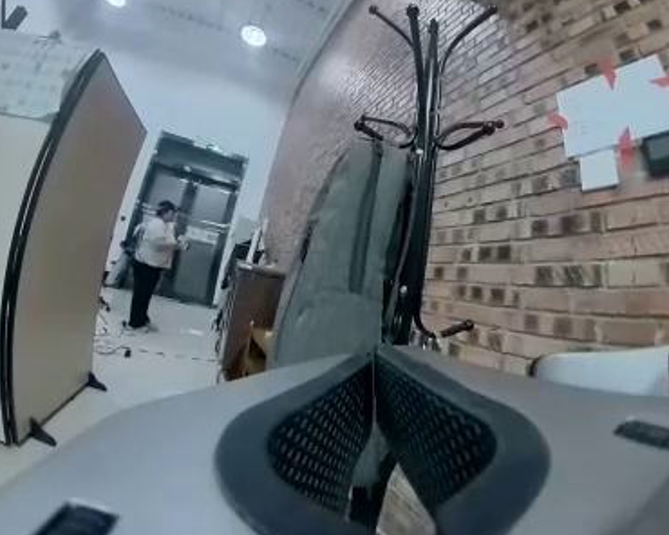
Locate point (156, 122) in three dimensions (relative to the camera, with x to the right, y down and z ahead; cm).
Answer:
(-347.6, -260.6, 431.4)

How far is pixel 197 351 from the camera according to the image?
3.216m

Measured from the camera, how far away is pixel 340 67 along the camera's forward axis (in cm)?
250.6

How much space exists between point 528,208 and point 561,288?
0.750 ft

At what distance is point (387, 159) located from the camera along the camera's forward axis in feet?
1.060

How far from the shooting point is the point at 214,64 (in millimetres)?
4408

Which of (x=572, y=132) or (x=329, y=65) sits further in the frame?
(x=329, y=65)

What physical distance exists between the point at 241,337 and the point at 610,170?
7.113 feet

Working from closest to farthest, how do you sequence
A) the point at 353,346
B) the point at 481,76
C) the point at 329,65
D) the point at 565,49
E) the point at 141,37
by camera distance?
the point at 353,346
the point at 565,49
the point at 481,76
the point at 329,65
the point at 141,37

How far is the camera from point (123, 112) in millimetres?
1220

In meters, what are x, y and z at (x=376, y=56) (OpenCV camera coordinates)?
(0.294, -1.605, 1.687)

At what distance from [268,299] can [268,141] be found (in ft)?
13.658

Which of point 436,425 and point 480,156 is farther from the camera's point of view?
point 480,156

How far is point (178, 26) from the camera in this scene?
389.7 centimetres

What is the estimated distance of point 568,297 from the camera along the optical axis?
0.494m

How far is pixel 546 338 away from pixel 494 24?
3.773 ft

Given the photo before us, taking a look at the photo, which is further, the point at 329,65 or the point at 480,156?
the point at 329,65

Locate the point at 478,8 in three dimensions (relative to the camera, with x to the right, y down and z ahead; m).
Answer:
(0.620, -1.141, 0.772)

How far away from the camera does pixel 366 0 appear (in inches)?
90.44

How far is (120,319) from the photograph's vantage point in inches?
144.00

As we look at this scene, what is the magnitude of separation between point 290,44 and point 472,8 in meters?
4.784

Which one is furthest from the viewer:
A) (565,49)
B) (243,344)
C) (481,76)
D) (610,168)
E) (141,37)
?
(141,37)

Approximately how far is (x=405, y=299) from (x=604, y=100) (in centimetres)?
69.5
